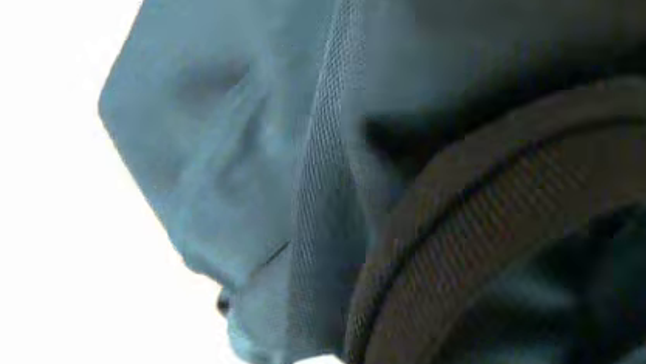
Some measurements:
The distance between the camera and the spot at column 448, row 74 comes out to 0.127 m.
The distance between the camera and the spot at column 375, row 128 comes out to 0.135 m.
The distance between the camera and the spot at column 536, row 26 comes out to 0.122 m.
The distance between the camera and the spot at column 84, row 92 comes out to 0.256 m.
